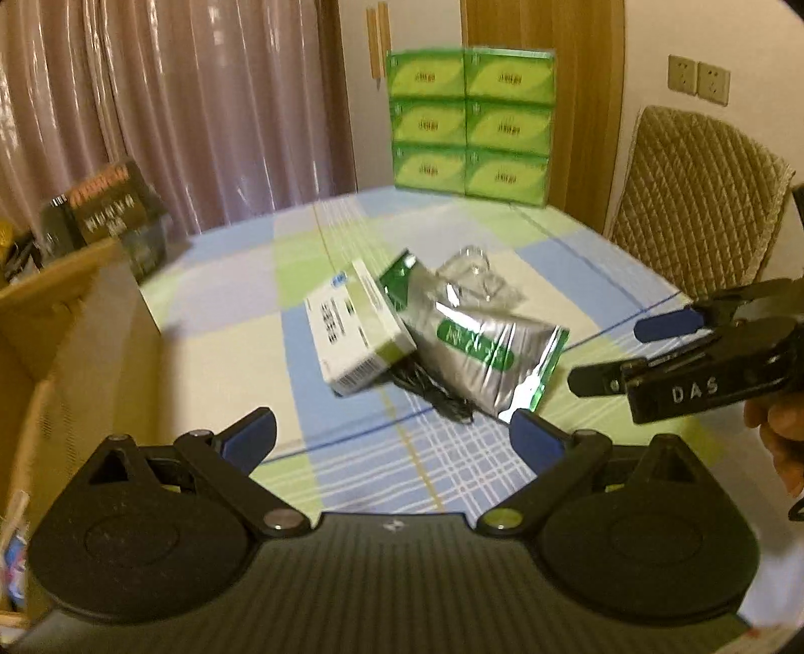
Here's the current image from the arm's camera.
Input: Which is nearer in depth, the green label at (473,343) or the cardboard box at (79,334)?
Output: The cardboard box
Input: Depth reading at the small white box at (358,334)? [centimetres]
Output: Roughly 28.9 cm
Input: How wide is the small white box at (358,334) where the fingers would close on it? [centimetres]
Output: Roughly 7.1 cm
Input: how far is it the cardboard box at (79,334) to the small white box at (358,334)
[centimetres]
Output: Roughly 20.6 cm
